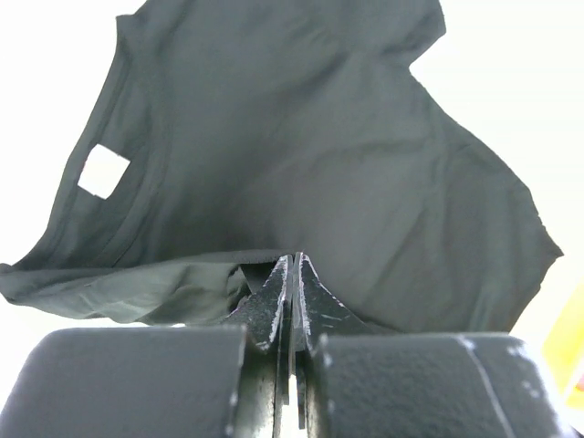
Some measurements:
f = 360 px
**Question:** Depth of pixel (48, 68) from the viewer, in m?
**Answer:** 0.244

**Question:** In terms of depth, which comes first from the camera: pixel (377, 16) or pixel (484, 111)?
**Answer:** pixel (377, 16)

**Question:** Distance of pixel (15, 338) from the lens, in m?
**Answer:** 0.278

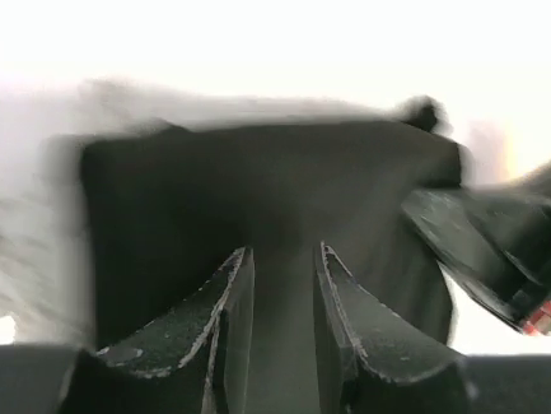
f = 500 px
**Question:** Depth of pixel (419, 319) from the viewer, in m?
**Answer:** 0.275

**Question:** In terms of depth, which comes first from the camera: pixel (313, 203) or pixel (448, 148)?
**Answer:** pixel (313, 203)

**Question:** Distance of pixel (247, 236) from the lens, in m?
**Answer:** 0.177

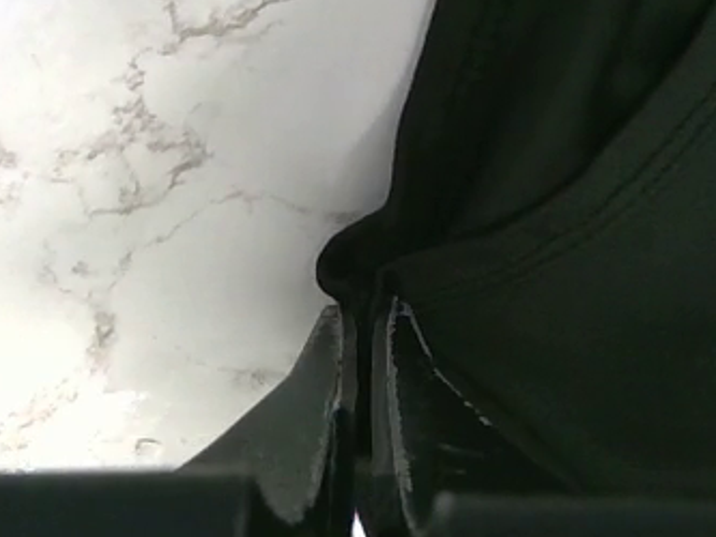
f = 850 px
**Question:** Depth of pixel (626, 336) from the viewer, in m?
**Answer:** 0.175

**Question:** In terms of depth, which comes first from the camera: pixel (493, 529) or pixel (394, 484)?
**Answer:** pixel (493, 529)

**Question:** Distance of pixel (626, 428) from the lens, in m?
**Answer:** 0.182

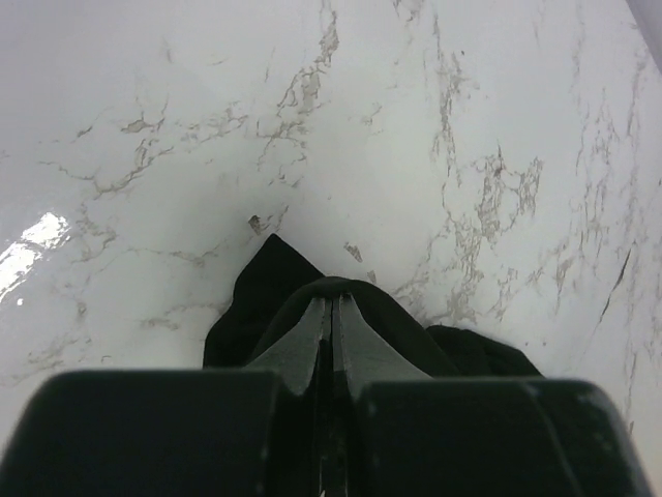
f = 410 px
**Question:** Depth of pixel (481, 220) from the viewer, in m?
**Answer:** 0.296

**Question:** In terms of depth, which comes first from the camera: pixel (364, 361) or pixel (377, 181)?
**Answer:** pixel (364, 361)

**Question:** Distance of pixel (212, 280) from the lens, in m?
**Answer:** 0.204

